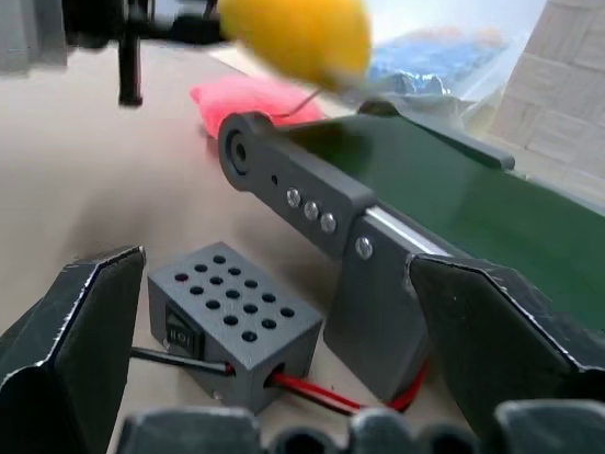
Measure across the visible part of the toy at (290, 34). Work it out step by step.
Actual size: about 6.9 cm
Edges: (225, 34), (372, 34)
Apparent size = 372 - 225 = 147 px
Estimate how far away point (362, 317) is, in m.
0.181
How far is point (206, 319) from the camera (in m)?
0.161
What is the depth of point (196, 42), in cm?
22.0
